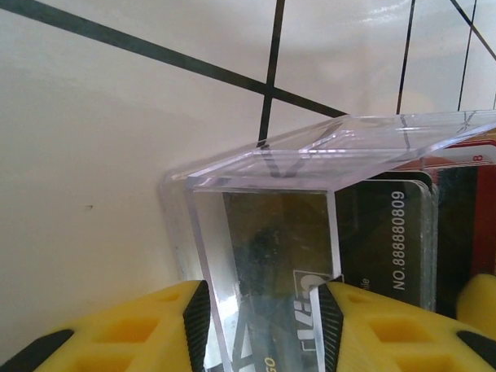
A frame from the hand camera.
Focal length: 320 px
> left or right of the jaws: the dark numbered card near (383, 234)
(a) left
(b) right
(b)
